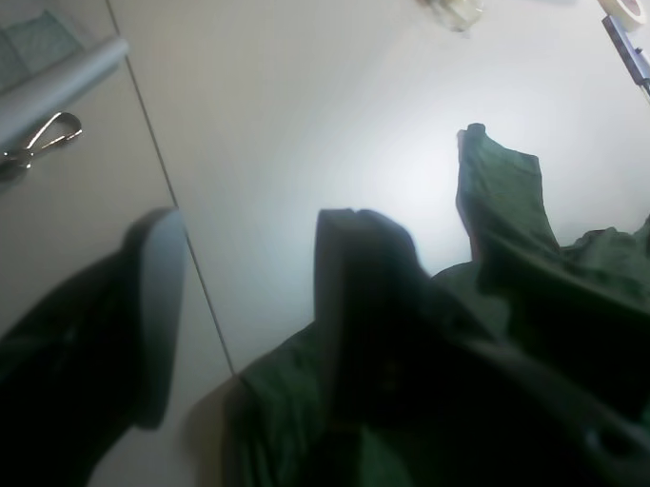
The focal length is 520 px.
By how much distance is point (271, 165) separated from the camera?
347 millimetres

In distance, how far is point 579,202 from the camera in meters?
0.578

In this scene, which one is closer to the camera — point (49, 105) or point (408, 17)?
point (49, 105)

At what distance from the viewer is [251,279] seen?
30.4 cm

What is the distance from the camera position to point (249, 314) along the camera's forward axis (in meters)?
0.294

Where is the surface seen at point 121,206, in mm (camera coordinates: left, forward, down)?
(111, 271, -20)

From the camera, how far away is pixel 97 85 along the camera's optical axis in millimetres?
290

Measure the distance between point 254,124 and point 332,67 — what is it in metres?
0.108

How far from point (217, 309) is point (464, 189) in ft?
0.870

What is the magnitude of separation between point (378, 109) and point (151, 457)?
0.318 metres

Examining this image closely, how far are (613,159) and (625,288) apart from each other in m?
0.196

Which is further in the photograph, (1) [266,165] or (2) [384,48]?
(2) [384,48]

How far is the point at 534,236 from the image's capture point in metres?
0.488

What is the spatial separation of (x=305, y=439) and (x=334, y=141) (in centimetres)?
21.6

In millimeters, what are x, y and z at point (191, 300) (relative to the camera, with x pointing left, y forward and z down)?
(73, 275, 31)

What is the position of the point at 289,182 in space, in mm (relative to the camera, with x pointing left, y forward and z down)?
(25, 350, -41)

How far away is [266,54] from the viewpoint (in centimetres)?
38.5

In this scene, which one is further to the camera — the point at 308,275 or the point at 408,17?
the point at 408,17

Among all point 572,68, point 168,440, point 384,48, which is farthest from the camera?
point 572,68

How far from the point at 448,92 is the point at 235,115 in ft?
0.811

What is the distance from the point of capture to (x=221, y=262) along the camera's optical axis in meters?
0.296

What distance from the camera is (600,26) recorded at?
2.758 feet

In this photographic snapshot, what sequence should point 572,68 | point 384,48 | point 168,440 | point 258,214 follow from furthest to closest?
1. point 572,68
2. point 384,48
3. point 258,214
4. point 168,440
